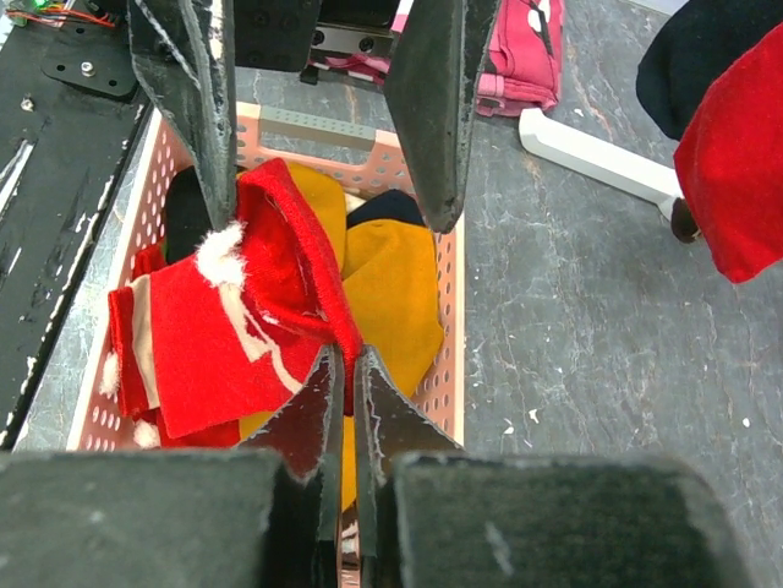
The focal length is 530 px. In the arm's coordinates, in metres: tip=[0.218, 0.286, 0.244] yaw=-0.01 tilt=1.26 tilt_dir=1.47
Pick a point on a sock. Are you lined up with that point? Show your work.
Sock: pixel (776, 162)
Going straight down, the gripper lands at: (271, 437)
Offset right in the picture ~ 0.161 m
Offset up in the picture ~ 0.080 m
Picture right, in the arm's axes = (cos(yaw), sin(yaw)) = (cos(-0.01), sin(-0.01)) = (1.000, -0.010)
Picture up, in the arm's axes = (-sin(yaw), cos(yaw)) = (0.010, 1.000)
Move = offset right * picture right + offset up * picture up = 0.161 * (1.000, -0.010) + 0.080 * (0.010, 1.000) = (0.162, 0.078) m
New position = tip + move = (0.218, 0.286) + (0.162, 0.078) = (0.380, 0.364) m
Distance to move = sqrt(0.162**2 + 0.078**2) = 0.180 m
Lined up (within 0.02 m)? 0.180 >= 0.02, so no
